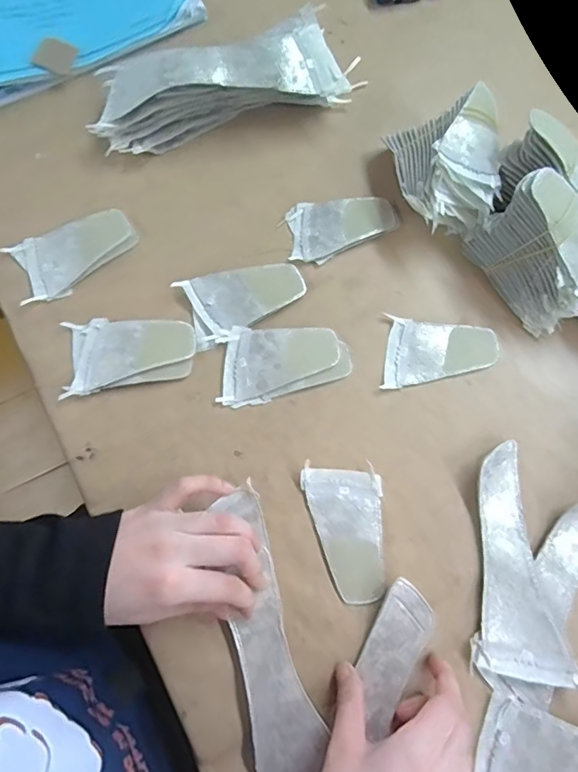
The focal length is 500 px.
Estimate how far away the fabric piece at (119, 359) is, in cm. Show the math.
Edge pixels: (72, 360), (197, 345)
Real size ≈ 10.2 cm
Size in the image = √((197 − 72)² + (360 − 345)²) = 126 px
Depth = focal length × real size / size in the image = 500 × 10.2 / 126 = 40.5 cm
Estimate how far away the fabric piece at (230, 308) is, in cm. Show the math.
Edge pixels: (193, 313), (306, 288)
Real size ≈ 9.9 cm
Size in the image = √((306 − 193)² + (313 − 288)²) = 116 px
Depth = focal length × real size / size in the image = 500 × 9.9 / 116 = 42.7 cm
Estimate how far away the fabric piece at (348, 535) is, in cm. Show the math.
Edge pixels: (342, 469), (347, 605)
Real size ≈ 10.0 cm
Size in the image = √((347 − 342)² + (605 − 469)²) = 136 px
Depth = focal length × real size / size in the image = 500 × 10.0 / 136 = 36.8 cm
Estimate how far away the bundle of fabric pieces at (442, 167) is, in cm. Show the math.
Edge pixels: (396, 174), (497, 114)
Real size ≈ 10.2 cm
Size in the image = √((497 − 396)² + (174 − 114)²) = 117 px
Depth = focal length × real size / size in the image = 500 × 10.2 / 117 = 43.6 cm
